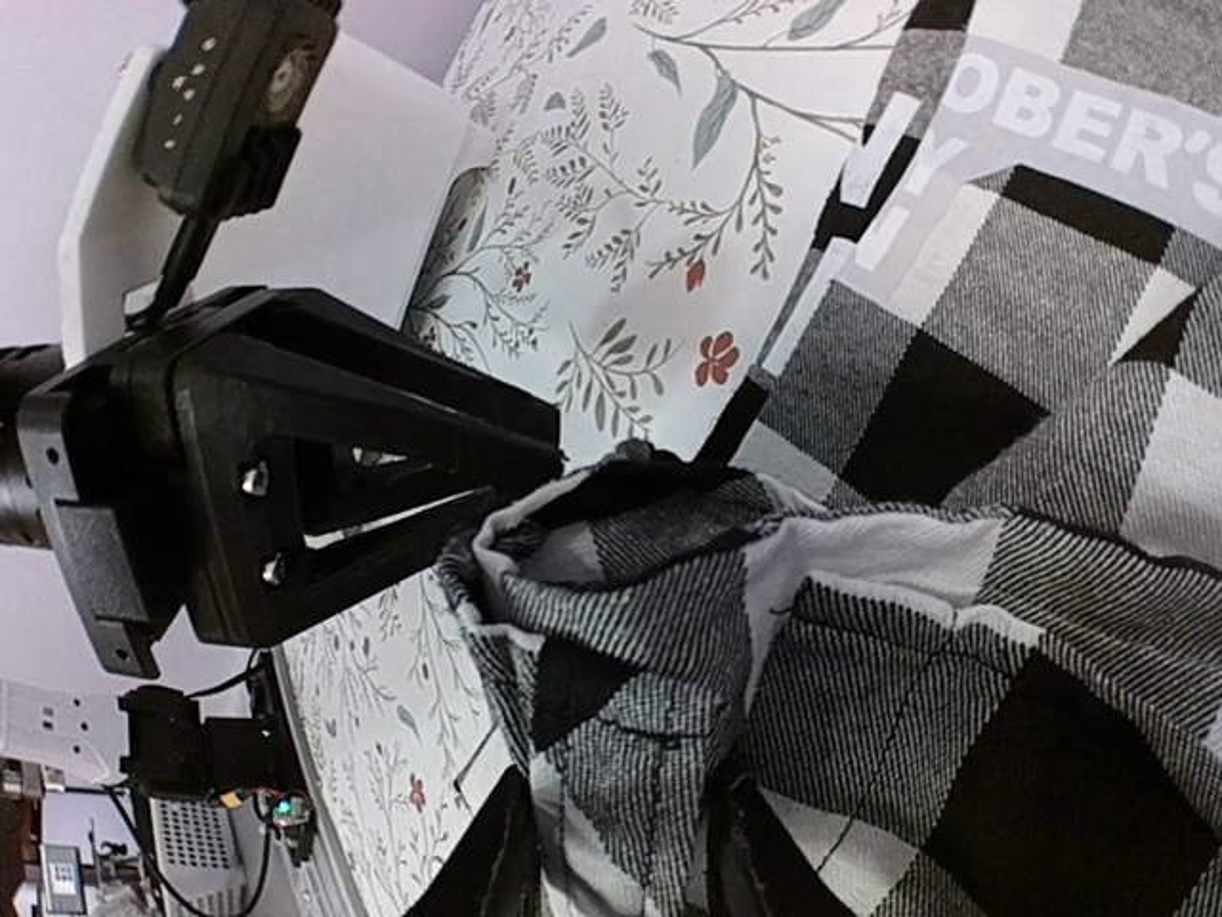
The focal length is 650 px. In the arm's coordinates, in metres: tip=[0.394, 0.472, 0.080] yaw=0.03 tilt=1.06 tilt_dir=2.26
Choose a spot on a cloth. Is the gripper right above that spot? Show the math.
Cloth: pixel (969, 702)
Spot straight below the gripper: (623, 788)
Offset right in the picture ≈ 0.045 m
Offset up in the picture ≈ 0.011 m
Picture right, in the arm's axes = (cos(yaw), sin(yaw)) = (cos(0.03), sin(0.03)) = (1.000, 0.030)
Picture up, in the arm's axes = (-sin(yaw), cos(yaw)) = (-0.030, 1.000)
Move = offset right × picture right + offset up × picture up = 0.045 × (1.000, 0.030) + 0.011 × (-0.030, 1.000) = (0.045, 0.012) m
New position = tip + move = (0.394, 0.472) + (0.045, 0.012) = (0.439, 0.484) m
Distance to move = √(0.045² + 0.012²) = 0.047 m
Lined up (within 0.02 m)? 0.047 ≥ 0.02, so no
